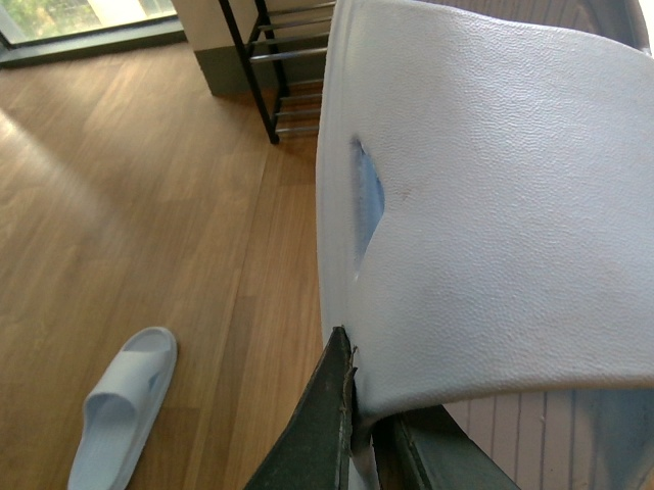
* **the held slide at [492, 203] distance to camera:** 65 mm
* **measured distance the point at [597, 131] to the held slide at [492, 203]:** 26 mm
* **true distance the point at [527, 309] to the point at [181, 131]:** 1068 mm
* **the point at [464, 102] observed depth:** 73 mm
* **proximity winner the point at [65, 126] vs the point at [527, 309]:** the point at [527, 309]
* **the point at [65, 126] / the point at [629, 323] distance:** 1363 mm
